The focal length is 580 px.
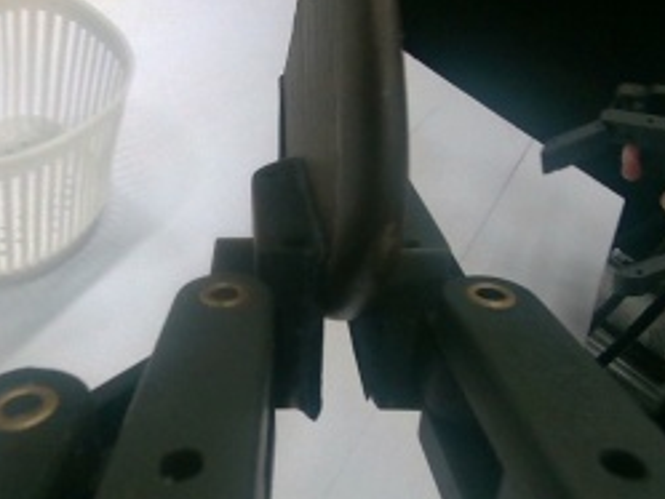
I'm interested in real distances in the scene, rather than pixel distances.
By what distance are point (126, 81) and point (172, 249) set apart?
10.5 cm

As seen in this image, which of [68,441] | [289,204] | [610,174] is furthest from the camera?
[610,174]

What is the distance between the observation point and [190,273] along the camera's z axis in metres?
0.330

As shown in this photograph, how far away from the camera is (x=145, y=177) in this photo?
36.1 centimetres

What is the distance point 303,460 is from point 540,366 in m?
0.244

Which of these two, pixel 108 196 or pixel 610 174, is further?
pixel 610 174

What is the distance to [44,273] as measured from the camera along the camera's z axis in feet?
0.957

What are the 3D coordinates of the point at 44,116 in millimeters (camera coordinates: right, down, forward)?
(-177, -82, 342)

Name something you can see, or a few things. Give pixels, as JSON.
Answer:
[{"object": "utensil", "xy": [348, 116]}]

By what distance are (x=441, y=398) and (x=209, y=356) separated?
0.036 m

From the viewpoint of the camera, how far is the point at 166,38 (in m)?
0.459

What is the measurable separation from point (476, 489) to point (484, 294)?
0.026 meters

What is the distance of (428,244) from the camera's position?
0.304ft

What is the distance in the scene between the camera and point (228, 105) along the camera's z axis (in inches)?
17.28

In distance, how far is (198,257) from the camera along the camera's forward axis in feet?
1.114

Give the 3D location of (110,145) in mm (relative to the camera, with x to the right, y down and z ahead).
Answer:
(-112, -53, 285)

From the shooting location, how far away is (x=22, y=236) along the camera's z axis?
260 mm

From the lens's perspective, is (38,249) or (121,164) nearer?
(38,249)
